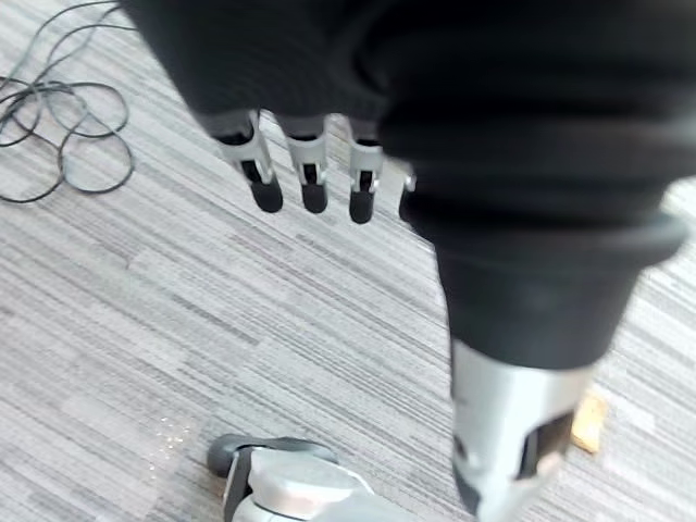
[INFO] closer one (the point at <98, 340>, the point at <634, 425>): The point at <98, 340>
[INFO] estimated depth of the point at <353, 444>: 518 millimeters
[INFO] direct distance the point at <353, 444>–the point at <98, 340>: 417 millimeters
[INFO] the point at <595, 141> z distance from camera: 44 millimeters
[INFO] the point at <83, 165> observed depth: 565 millimeters
